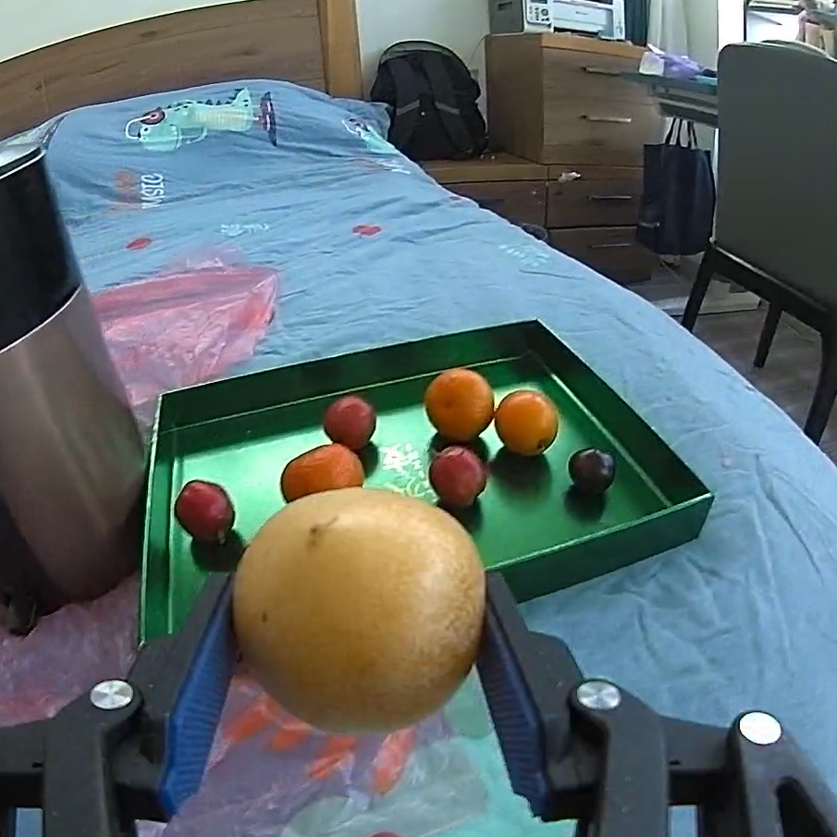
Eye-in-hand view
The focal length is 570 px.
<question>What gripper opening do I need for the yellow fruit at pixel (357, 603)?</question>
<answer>1.8 inches.</answer>
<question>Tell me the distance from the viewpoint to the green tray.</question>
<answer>15.8 inches.</answer>
